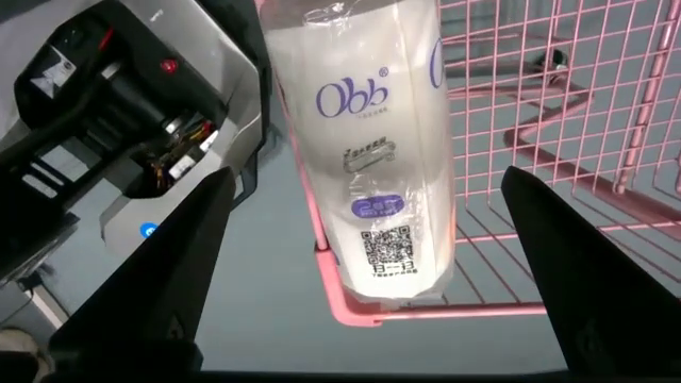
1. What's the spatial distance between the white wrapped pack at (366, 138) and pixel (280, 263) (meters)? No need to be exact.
0.86 m
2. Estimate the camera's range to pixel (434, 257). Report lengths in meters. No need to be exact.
0.20 m
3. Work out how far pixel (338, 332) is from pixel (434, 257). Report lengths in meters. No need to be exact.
1.03 m
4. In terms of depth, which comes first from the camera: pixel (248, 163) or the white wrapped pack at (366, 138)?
The white wrapped pack at (366, 138)
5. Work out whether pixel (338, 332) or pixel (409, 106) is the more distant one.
Pixel (338, 332)
